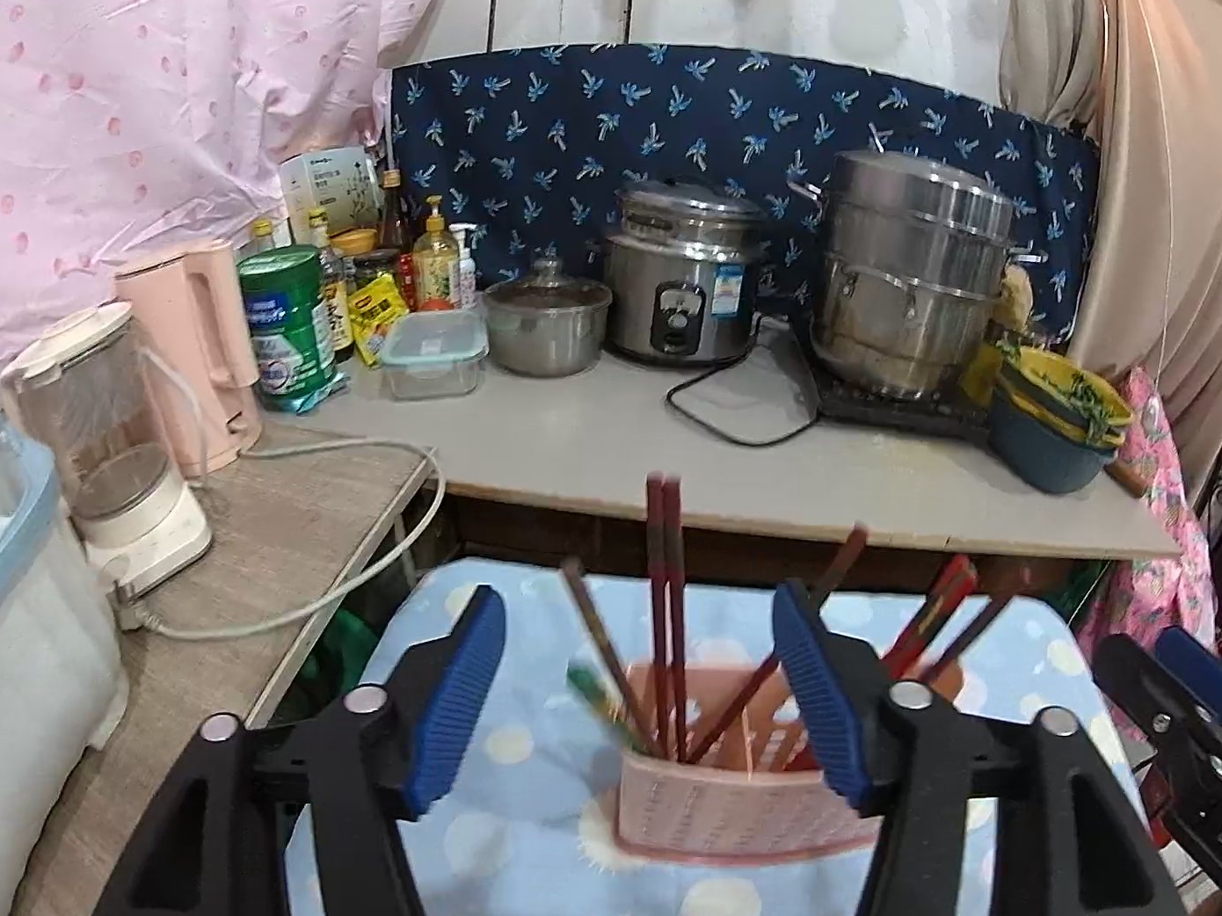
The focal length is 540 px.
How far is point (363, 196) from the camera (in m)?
0.874
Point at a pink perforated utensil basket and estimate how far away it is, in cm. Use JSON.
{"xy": [733, 808], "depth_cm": 21.9}
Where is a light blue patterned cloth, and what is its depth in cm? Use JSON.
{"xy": [490, 887], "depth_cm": 24.5}
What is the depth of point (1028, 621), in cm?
44.2
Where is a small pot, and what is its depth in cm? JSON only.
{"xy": [543, 320], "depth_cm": 71.0}
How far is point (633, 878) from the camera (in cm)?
26.0
